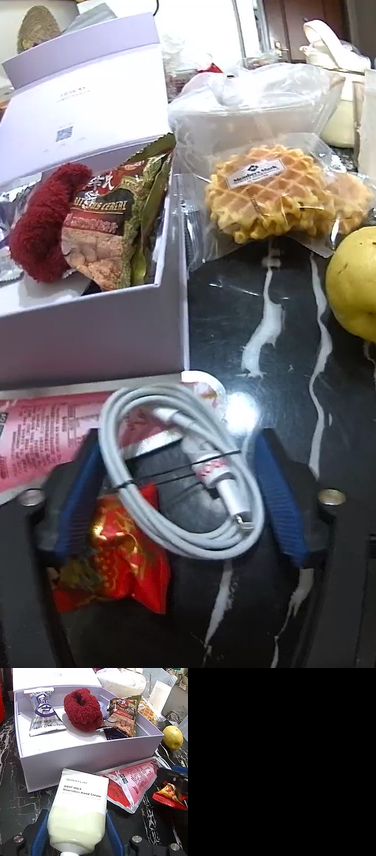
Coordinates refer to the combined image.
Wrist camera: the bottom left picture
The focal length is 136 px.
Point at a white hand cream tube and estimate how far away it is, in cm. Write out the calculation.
Pixel: (81, 805)
Edge pixels: (49, 815), (105, 827)
Size in pixels = √((105 − 49)² + (827 − 815)²) = 57 px
True size ≈ 4.8 cm
Depth = focal length × true size ÷ size in pixels = 136 × 4.8 ÷ 57 = 11.5 cm
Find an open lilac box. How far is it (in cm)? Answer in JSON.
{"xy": [90, 761], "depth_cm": 16.2}
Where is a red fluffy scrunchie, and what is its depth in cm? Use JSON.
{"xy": [82, 712], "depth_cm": 20.8}
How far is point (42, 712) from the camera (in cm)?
21.9
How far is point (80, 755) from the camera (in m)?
0.15
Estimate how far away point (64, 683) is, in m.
0.26
